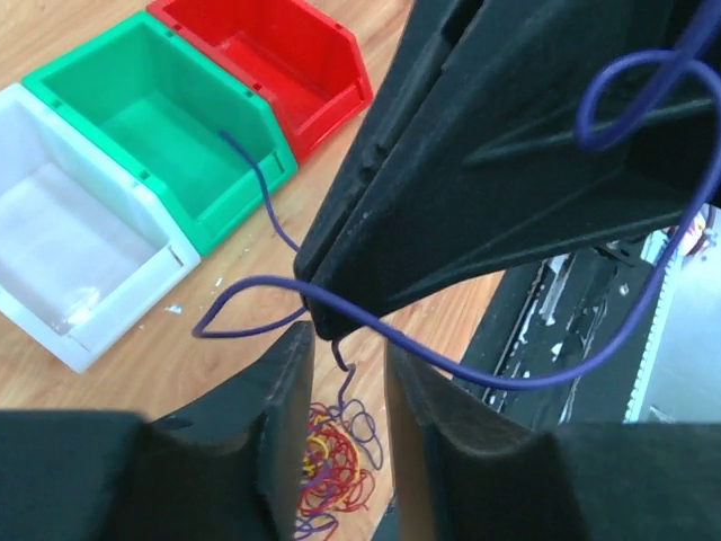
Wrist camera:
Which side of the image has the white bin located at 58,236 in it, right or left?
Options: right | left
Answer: left
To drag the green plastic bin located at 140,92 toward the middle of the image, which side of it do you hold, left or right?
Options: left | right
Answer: right
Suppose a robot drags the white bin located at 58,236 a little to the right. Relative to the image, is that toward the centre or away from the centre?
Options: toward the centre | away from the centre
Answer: toward the centre
